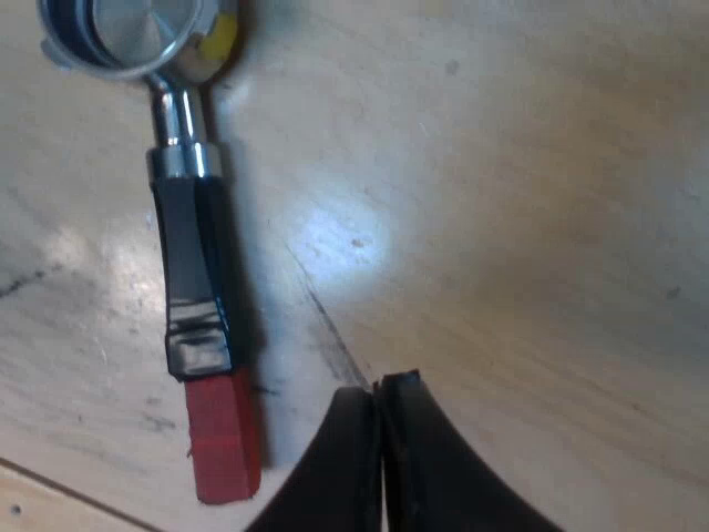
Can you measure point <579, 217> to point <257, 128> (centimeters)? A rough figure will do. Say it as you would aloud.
twelve centimetres
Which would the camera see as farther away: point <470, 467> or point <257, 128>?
point <257, 128>
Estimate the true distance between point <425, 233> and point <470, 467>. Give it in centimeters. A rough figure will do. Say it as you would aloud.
seventeen centimetres
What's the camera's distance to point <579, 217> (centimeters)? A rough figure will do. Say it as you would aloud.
twenty-five centimetres
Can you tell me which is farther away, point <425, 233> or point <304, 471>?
point <425, 233>
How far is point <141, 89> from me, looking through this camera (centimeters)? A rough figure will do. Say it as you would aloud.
twenty-six centimetres
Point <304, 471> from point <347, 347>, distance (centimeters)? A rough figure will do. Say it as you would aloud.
seventeen centimetres
